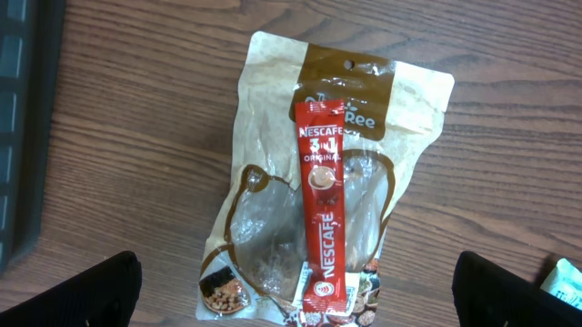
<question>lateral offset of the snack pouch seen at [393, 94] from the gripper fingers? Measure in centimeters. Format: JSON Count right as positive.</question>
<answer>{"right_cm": 7.5}</answer>
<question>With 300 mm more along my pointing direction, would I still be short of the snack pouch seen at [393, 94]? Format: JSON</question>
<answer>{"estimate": false}</answer>
